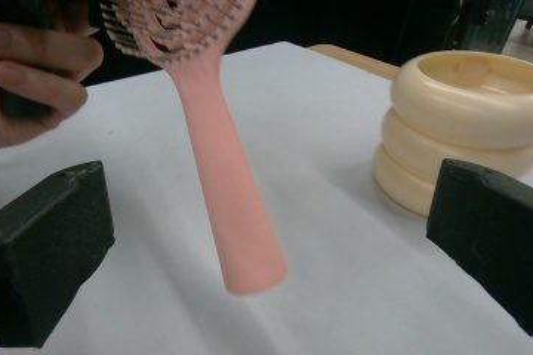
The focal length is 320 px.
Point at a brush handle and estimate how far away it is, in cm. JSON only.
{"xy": [222, 161], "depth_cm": 13.8}
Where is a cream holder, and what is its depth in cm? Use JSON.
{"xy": [474, 113], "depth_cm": 18.4}
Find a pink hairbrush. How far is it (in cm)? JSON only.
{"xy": [173, 33], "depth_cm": 14.5}
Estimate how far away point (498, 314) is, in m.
0.18
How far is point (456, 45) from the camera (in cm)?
131.3
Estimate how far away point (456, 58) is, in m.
0.24
